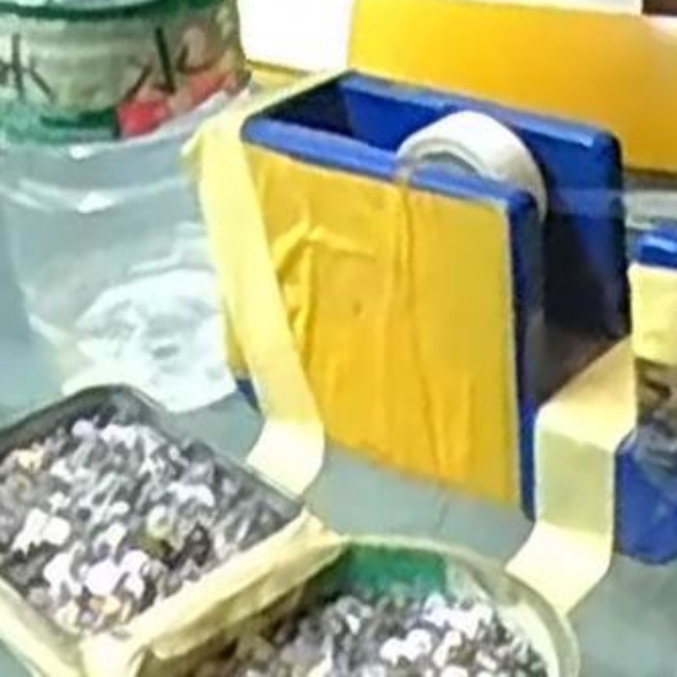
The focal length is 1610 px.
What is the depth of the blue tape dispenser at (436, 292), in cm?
37.7
